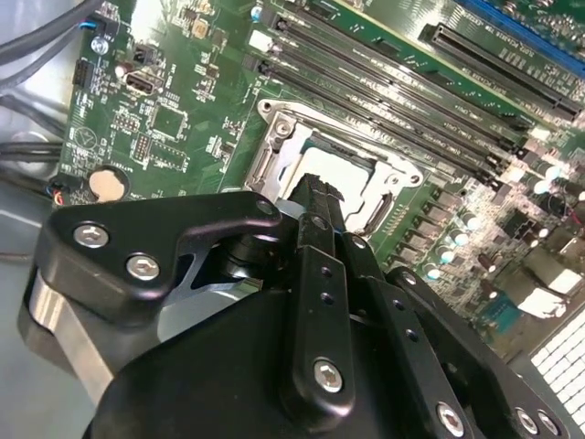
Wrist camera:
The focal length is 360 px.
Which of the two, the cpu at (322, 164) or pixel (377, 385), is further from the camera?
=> the cpu at (322, 164)
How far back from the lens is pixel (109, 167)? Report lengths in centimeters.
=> 20.6 centimeters
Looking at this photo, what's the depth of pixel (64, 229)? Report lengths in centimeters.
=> 6.8 centimeters
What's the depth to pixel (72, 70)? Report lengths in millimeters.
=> 198 millimeters
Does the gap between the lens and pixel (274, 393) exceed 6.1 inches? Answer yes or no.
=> no
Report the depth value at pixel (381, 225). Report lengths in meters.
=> 0.225 meters
